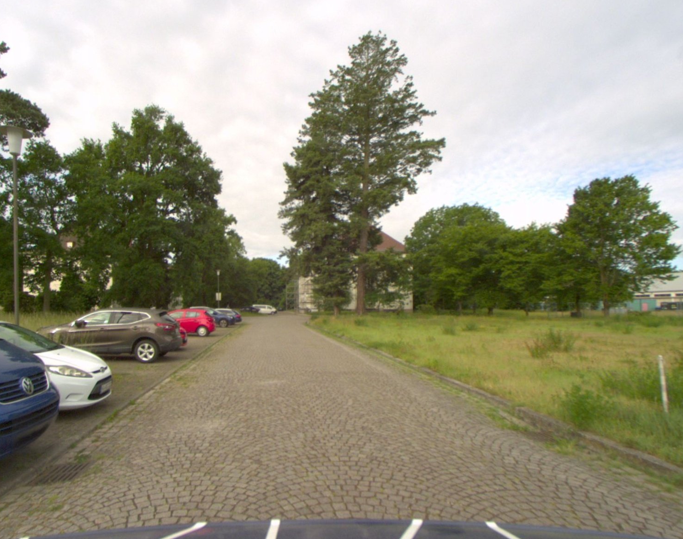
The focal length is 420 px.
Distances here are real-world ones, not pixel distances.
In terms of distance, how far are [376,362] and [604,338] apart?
1292cm

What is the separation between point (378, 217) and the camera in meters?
46.2

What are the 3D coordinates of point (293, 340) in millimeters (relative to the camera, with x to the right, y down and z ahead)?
(-2333, 3362, 19515)

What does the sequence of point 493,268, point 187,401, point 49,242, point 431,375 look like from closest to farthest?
point 187,401
point 431,375
point 49,242
point 493,268

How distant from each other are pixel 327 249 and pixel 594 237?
2202cm

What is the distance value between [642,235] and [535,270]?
34.4 feet

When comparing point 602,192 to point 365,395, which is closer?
point 365,395

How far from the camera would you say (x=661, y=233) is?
108ft

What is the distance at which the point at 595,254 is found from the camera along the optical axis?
3510 centimetres

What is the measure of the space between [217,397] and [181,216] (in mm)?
55576

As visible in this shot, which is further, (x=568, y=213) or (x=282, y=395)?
(x=568, y=213)

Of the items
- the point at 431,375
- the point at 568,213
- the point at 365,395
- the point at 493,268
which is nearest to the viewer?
the point at 365,395

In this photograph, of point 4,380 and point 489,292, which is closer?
point 4,380

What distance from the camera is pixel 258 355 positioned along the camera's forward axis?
43.8 feet

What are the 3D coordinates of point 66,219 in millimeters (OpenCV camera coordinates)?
(-28786, -5331, 40521)

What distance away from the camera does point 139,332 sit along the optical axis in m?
11.1

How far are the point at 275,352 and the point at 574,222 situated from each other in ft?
99.5

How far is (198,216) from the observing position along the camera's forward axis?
178 ft

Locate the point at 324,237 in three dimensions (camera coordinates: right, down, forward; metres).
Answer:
(-1.97, -3.19, 43.01)

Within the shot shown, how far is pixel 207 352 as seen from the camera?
15.0 meters

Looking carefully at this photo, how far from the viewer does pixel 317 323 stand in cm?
3452

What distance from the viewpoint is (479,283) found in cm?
5453

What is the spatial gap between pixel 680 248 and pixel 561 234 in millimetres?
7915
